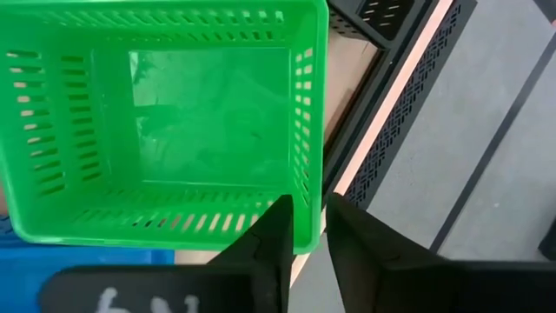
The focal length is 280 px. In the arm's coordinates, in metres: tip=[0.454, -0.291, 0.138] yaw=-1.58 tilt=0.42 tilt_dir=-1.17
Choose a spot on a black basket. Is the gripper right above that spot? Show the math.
Black basket: pixel (344, 142)
Where the gripper would land: (243, 158)
Error right in the image ~ 0.093 m
Error up in the image ~ 0.006 m
Image right, in the arm's axes = (cos(yaw), sin(yaw)) = (cos(-1.58), sin(-1.58)) = (-0.009, -1.000)
Image up, in the arm's axes = (-sin(yaw), cos(yaw)) = (1.000, -0.009)
Move = error right * image right + error up * image up = 0.093 * (-0.009, -1.000) + 0.006 * (1.000, -0.009) = (0.005, -0.093) m
New position = tip + move = (0.454, -0.291) + (0.005, -0.093) = (0.459, -0.384) m
Distance to move = sqrt(0.005**2 + (-0.093)**2) = 0.093 m
Lined up (within 0.02 m)? 0.093 >= 0.02, so no
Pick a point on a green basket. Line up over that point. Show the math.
Green basket: pixel (162, 91)
Where the gripper would land: (243, 158)
Error right in the image ~ -0.049 m
Error up in the image ~ 0.046 m
Image right, in the arm's axes = (cos(yaw), sin(yaw)) = (cos(-1.58), sin(-1.58)) = (-0.009, -1.000)
Image up, in the arm's axes = (-sin(yaw), cos(yaw)) = (1.000, -0.009)
Move = error right * image right + error up * image up = -0.049 * (-0.009, -1.000) + 0.046 * (1.000, -0.009) = (0.046, 0.049) m
New position = tip + move = (0.454, -0.291) + (0.046, 0.049) = (0.500, -0.242) m
Distance to move = sqrt(0.046**2 + 0.049**2) = 0.067 m
Lined up before moving (within 0.02 m)? 0.067 >= 0.02, so no
